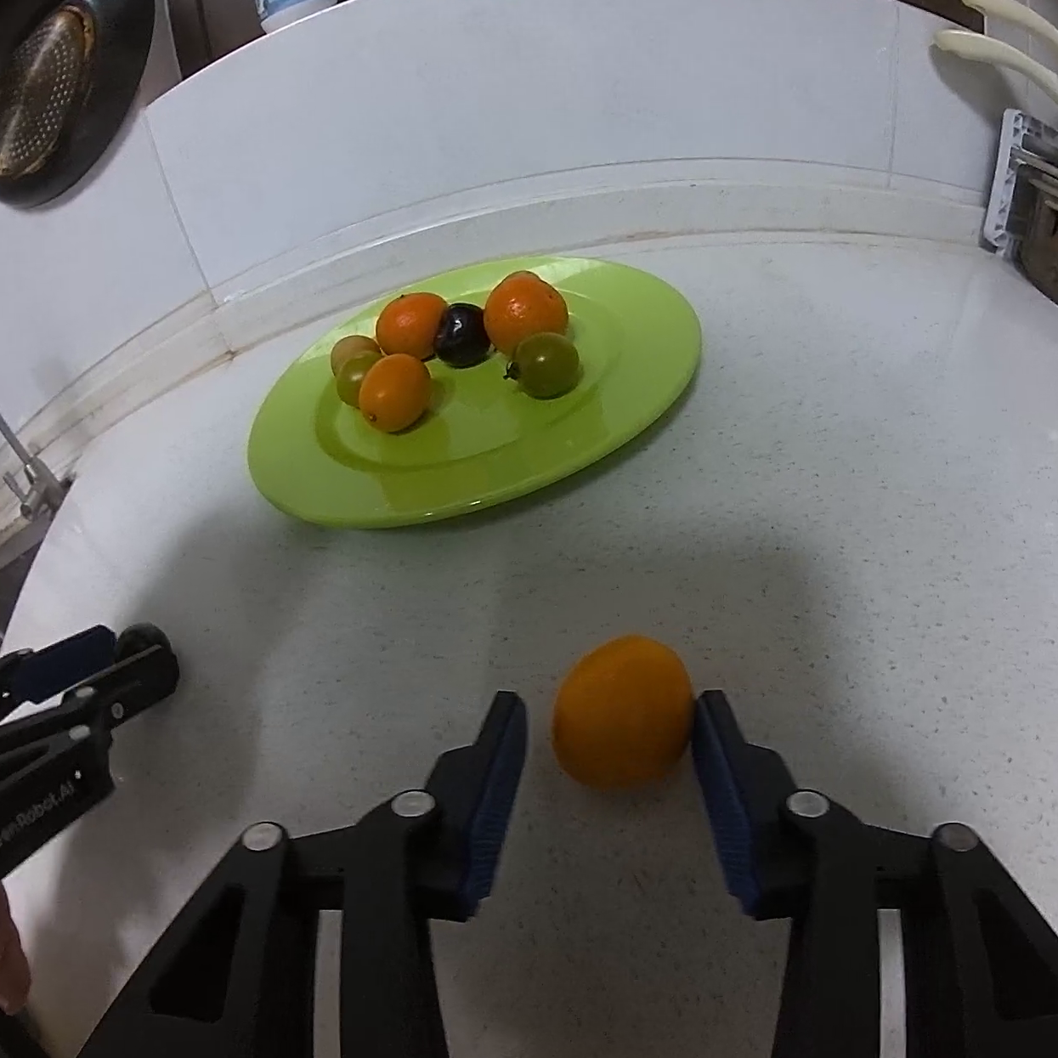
What distance is there between the green plate at 484,445 and the orange at 626,702? [centimetres] Return JSON.
Answer:
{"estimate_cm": 12.9}
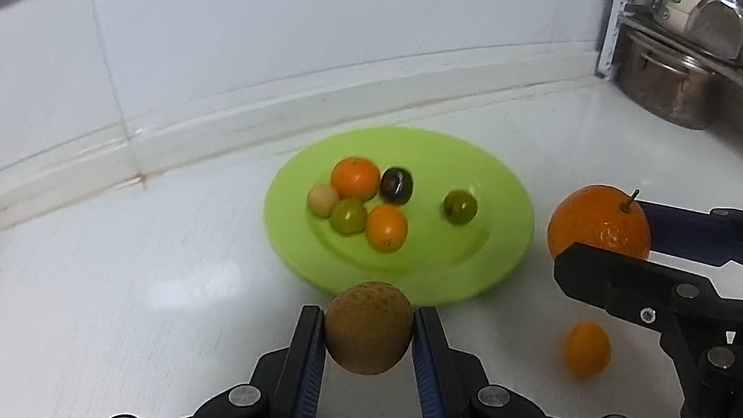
What distance is there between the green plate at 442,261 and the tan fruit at 367,322? [centimetres] Return JSON.
Answer:
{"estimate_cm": 20.4}
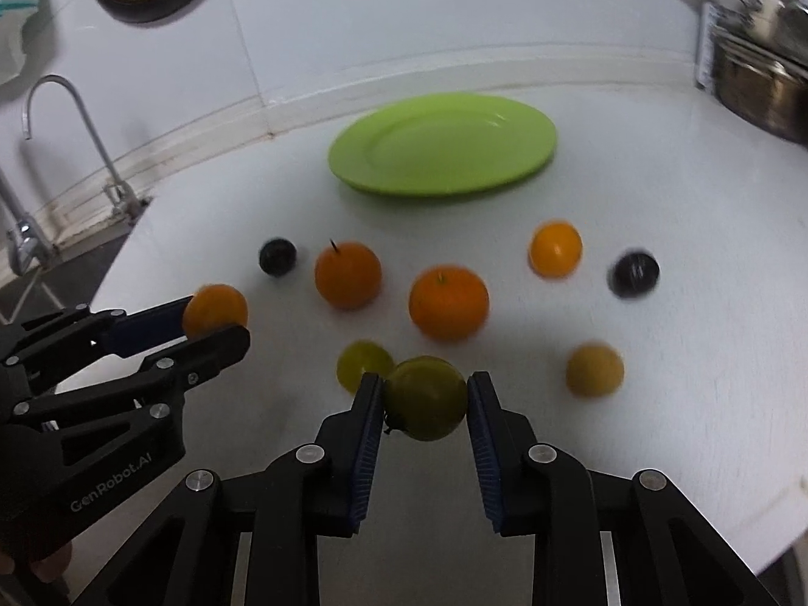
What distance is there between the orange at 448,299 and the tap at 123,199? [centimetres] Return JSON.
Answer:
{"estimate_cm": 48.6}
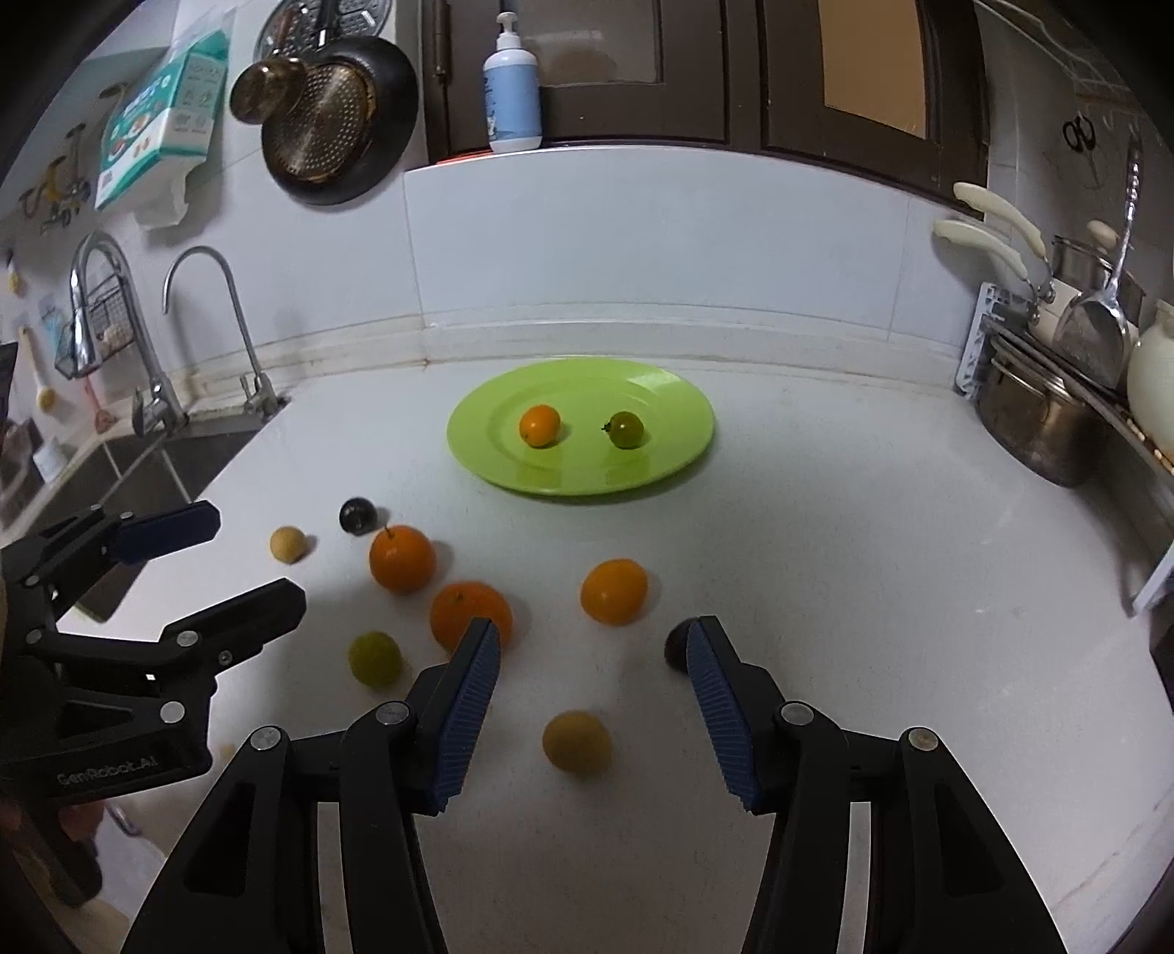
What distance is there between the orange at 613,591 and the green plate at 585,389? [centimetres] Return JSON.
Answer:
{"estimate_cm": 25.7}
